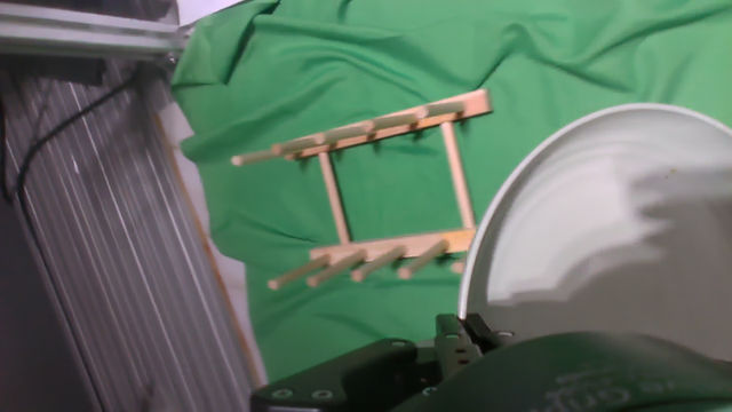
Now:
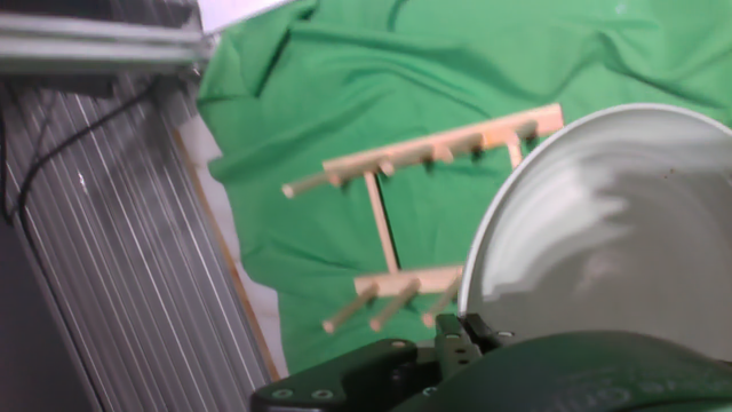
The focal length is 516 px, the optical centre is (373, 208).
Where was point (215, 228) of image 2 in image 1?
[191, 206]
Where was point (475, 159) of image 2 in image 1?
[415, 139]
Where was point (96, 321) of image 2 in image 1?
[85, 294]
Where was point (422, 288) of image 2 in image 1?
[368, 257]
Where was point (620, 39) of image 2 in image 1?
[532, 29]
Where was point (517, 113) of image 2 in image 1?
[450, 98]
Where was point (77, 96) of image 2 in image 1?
[71, 84]
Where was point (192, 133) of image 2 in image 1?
[171, 118]
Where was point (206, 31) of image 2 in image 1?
[183, 24]
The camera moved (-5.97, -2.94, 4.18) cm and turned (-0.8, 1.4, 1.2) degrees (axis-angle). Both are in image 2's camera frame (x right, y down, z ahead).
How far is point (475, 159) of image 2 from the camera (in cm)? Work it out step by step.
In image 1: (415, 139)
Lens distortion: small
Corrected for the turn = (415, 139) rotated by (0.8, -1.4, -1.2) degrees = (401, 131)
Shift in x = 401 - 475 = -74 px
Pixels from centre = 401 - 373 = 28 px
Depth = (focal length * move right - pixels from centre * move ahead) / shift = (516 * (-5.97) - 28 * 4.18) / (-74) = (-3080.52 - 117.04) / (-74) = -3197.56 / (-74) = 43.2 cm
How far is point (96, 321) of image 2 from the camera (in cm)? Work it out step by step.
In image 1: (85, 294)
Lens distortion: small
Corrected for the turn = (85, 294) rotated by (0.8, -1.4, -1.2) degrees = (71, 294)
Shift in y = 294 - 321 = -27 px
Pixels from centre = 294 - 208 = 86 px
Depth = (focal length * move down - pixels from centre * move ahead) / shift = (516 * (-2.94) - 86 * 4.18) / (-27) = (-1517.04 - 359.48) / (-27) = -1876.52 / (-27) = 69.5 cm
